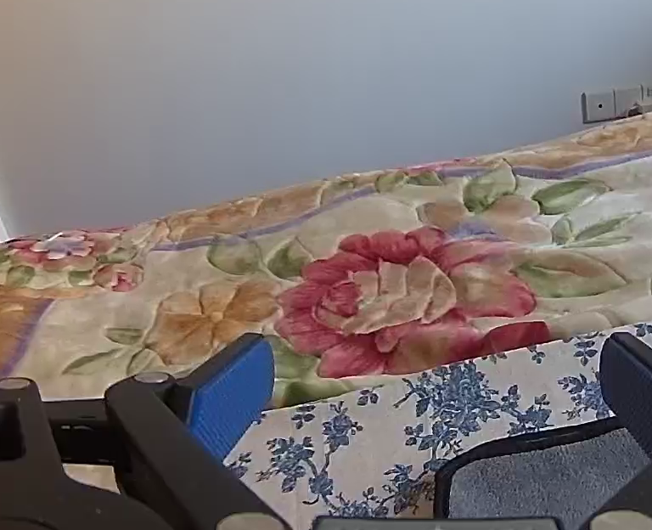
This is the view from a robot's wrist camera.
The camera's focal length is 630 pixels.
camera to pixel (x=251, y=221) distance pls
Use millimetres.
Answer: 876 millimetres
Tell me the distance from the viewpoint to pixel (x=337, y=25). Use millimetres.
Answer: 1499 millimetres
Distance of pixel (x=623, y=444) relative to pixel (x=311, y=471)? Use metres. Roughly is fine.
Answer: 0.22 metres
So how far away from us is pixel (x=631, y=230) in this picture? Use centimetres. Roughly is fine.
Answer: 65 centimetres
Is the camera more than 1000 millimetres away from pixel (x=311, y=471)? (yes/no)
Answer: no
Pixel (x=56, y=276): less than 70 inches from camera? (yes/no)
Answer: yes
